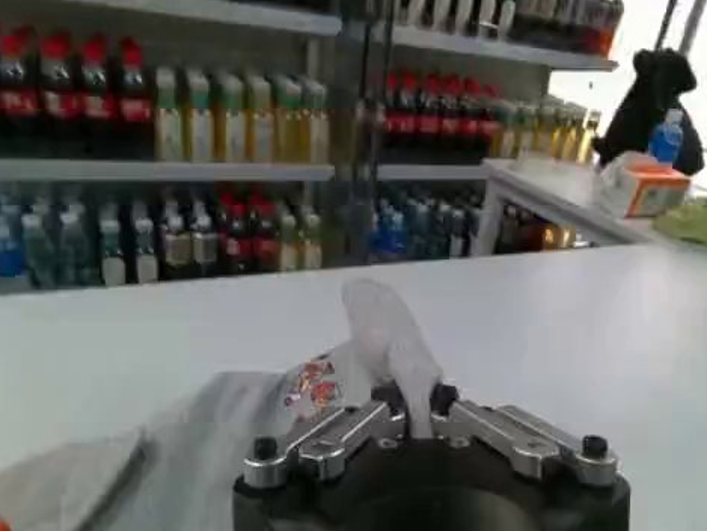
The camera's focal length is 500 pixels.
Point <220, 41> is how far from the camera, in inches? 57.7
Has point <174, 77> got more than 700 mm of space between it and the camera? Yes.
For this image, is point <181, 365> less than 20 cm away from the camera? No.
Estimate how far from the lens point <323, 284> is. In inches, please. 22.4
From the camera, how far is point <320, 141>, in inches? 52.0
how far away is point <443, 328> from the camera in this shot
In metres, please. 0.510
